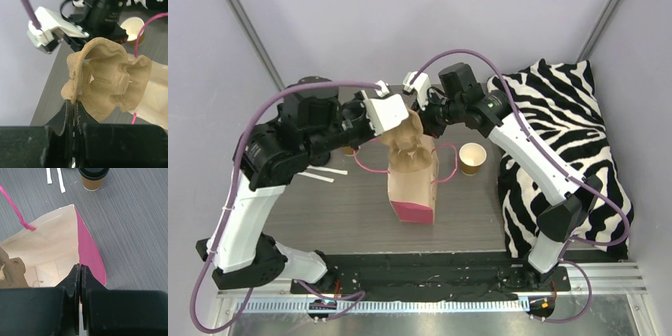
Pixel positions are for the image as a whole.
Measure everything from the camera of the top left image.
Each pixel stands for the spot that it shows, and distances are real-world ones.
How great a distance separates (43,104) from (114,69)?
68.8 centimetres

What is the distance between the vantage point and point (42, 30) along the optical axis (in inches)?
6.57

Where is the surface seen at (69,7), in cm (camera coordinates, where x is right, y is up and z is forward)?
(-8.0, 42.9, 76.8)

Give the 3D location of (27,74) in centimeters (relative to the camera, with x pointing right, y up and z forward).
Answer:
(-29.8, 5.3, 71.1)

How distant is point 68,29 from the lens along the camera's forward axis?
0.596 ft

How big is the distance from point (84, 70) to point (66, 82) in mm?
551

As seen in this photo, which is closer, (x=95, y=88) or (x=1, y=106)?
(x=95, y=88)

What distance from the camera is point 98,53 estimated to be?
0.166m

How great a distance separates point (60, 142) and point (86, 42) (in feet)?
0.587

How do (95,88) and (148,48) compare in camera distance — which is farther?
(148,48)

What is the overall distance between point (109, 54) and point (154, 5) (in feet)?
1.451

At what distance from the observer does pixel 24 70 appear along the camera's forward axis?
0.687 meters

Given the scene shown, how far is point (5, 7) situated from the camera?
523 mm

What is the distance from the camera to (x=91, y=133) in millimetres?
33

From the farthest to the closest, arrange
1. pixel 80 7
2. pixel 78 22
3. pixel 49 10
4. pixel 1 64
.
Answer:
pixel 80 7 > pixel 1 64 > pixel 78 22 > pixel 49 10

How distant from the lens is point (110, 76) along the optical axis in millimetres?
203

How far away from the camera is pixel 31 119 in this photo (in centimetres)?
84.4
